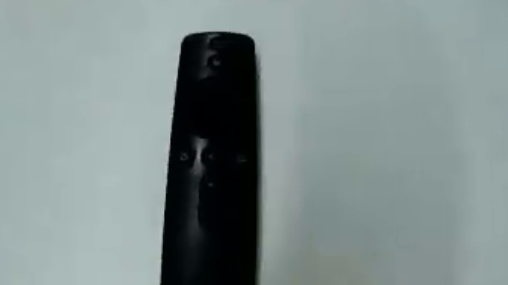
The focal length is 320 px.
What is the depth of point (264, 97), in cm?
16.2
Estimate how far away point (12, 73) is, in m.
0.178
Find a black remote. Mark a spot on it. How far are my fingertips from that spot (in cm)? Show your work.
Where the fingertips would meet: at (204, 274), depth ≈ 12.4 cm
Black remote: at (210, 202), depth ≈ 11.7 cm
Forward = object depth - fingertip depth = 11.7 - 12.4 = -0.7 cm
Right of the fingertips ≈ 0.2 cm
Down from the fingertips ≈ -3.1 cm
Total distance = √(forward² + right² + down²) = √((-0.7)² + 0.2² + (-3.1)²) = 3.2 cm
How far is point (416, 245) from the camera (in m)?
0.133
